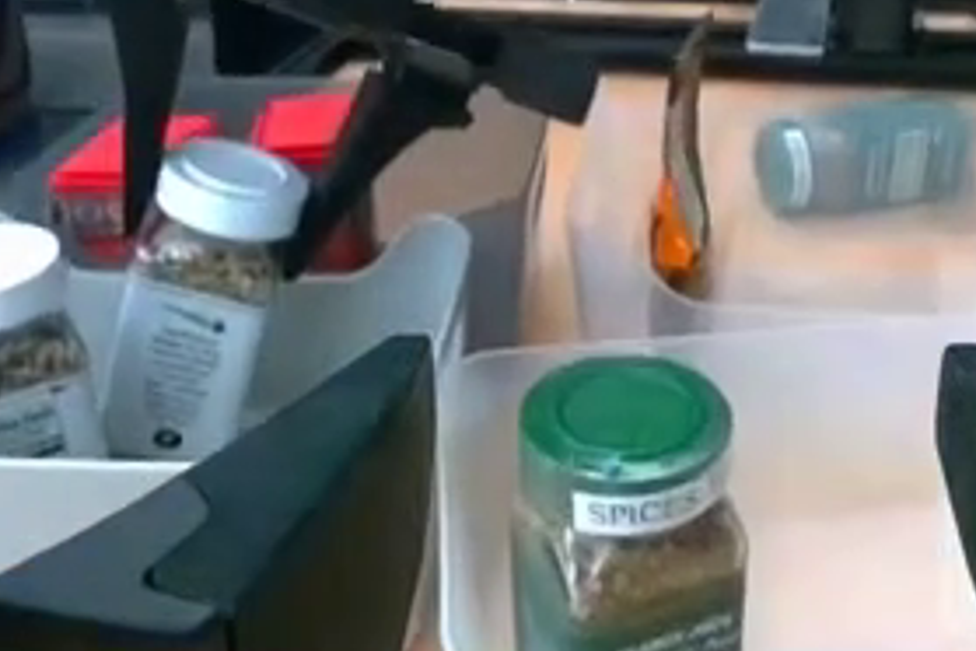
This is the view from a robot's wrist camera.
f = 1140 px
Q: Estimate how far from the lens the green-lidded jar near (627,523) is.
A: 0.220 meters.
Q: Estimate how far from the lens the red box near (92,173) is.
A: 0.407 meters.
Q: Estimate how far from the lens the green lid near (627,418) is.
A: 0.233 meters.
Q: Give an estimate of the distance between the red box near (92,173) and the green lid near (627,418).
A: 0.257 meters.
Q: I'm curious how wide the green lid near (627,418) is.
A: 0.043 meters.
